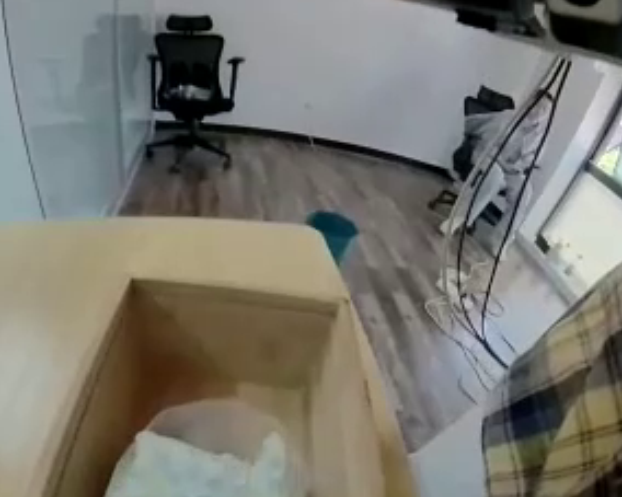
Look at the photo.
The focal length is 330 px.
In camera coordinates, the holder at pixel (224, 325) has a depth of 18.5 centimetres.
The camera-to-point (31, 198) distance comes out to 76.3 centimetres.
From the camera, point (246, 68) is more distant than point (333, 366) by 247.4 centimetres.
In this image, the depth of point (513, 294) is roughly 198.4 centimetres.
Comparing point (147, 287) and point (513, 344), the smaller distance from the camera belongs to point (147, 287).
